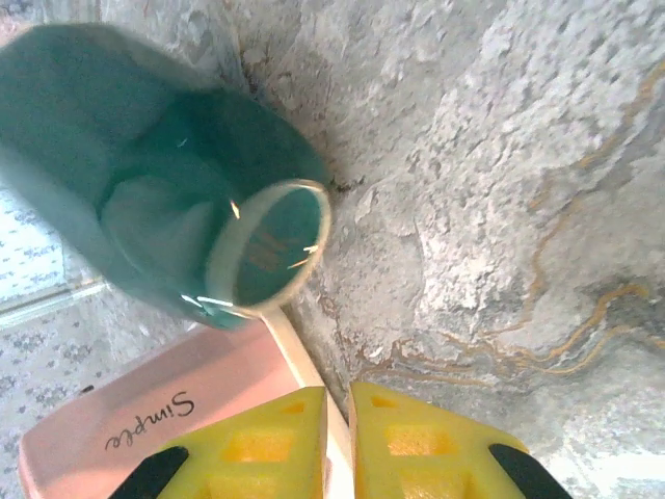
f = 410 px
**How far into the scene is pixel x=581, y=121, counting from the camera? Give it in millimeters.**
84 mm

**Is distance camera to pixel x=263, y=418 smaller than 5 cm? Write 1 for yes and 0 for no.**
0

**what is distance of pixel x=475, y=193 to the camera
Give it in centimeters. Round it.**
11 cm

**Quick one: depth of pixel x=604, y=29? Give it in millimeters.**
77 mm

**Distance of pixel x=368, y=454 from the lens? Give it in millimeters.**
61 mm

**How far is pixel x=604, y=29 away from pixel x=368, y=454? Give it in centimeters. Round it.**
9 cm

